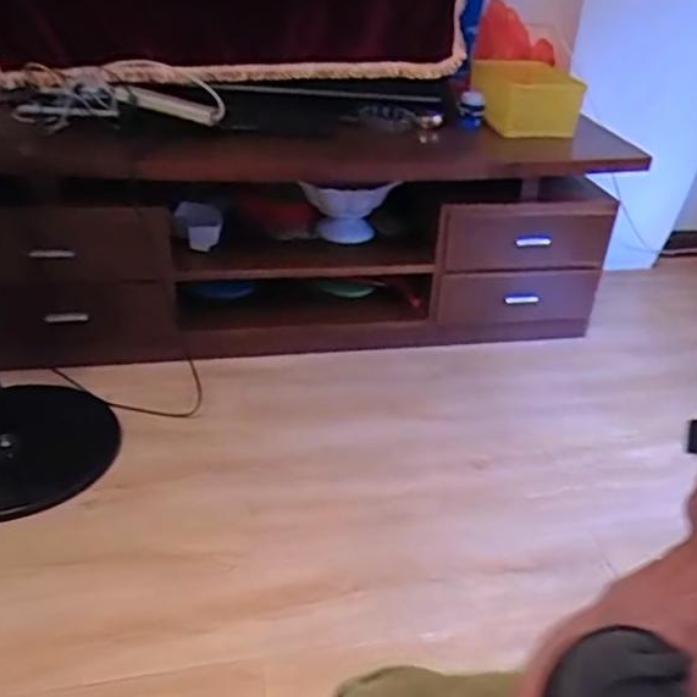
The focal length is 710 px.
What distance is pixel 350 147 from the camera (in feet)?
5.24

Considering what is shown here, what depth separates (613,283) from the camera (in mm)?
2104

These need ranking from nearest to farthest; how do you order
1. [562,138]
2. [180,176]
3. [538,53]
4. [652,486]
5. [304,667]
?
[304,667], [652,486], [180,176], [562,138], [538,53]

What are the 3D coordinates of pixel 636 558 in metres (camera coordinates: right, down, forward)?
(0.510, 0.371, 1.193)

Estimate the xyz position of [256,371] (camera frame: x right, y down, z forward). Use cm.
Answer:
(-20.6, 5.5, 163.1)

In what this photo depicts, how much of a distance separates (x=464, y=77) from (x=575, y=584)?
1152 mm

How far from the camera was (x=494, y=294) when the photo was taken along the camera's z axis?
1.67 m

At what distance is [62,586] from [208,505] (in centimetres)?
26.8

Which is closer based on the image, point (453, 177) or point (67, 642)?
point (67, 642)

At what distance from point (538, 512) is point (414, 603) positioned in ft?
1.10

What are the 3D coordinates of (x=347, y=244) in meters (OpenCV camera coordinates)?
(0.000, -0.245, 1.719)

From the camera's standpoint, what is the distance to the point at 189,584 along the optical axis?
3.703ft

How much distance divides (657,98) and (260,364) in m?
1.26

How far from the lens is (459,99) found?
1.66m

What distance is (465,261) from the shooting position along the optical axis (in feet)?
5.32

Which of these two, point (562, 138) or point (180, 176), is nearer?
point (180, 176)

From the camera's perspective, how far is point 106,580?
44.67 inches

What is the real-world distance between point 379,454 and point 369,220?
577 mm

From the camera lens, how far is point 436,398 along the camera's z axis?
161.6 centimetres

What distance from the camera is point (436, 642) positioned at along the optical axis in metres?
1.06

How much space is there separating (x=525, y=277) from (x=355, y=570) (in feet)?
2.78

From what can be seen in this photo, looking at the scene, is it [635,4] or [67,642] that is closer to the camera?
[67,642]

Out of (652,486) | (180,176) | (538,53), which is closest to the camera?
(652,486)
